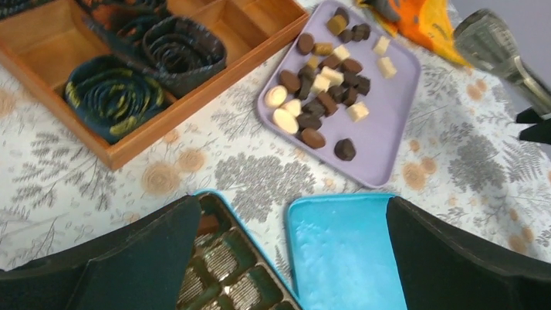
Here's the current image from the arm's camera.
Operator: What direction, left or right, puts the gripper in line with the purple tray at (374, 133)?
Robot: Pretty sure it's right.
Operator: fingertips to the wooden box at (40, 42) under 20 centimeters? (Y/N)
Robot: N.
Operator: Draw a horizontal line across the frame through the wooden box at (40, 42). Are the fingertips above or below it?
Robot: The fingertips appear below the wooden box at (40, 42) in the frame.
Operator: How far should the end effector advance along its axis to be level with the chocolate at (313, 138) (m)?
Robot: It's 0.224 meters.
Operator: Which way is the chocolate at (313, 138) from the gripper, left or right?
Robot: That's right.
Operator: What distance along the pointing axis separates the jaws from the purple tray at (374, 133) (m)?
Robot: Around 0.279 meters to go.
